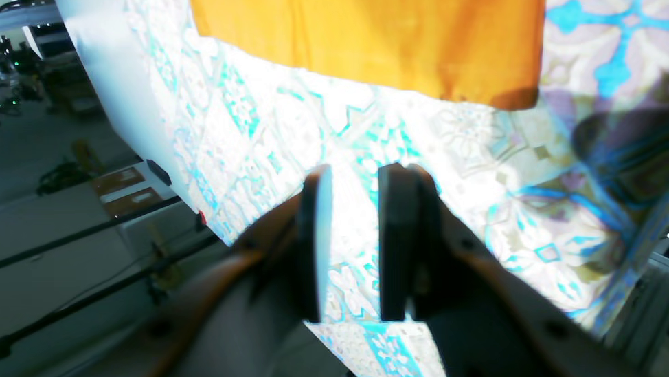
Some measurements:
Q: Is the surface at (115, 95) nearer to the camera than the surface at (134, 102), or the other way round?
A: surface at (134, 102)
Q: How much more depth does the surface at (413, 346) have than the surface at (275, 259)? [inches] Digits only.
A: 11.4
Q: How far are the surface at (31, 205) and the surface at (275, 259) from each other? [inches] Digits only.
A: 155.8
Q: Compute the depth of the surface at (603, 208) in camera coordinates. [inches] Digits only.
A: 6.7
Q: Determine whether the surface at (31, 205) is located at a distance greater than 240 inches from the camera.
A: no
